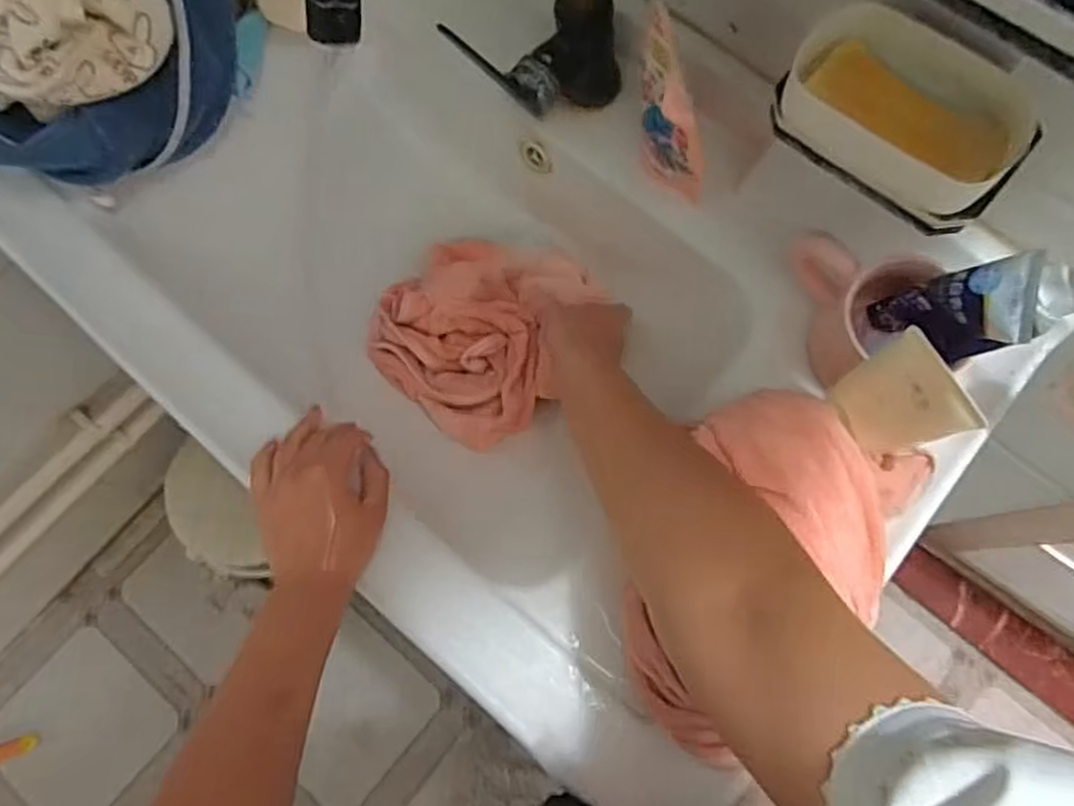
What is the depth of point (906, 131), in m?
0.388
